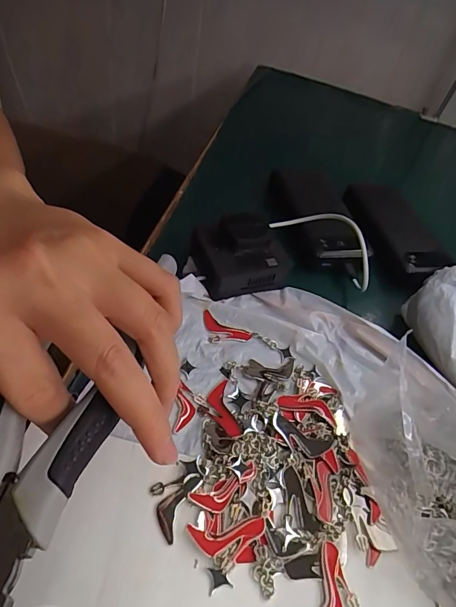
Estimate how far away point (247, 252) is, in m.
0.35
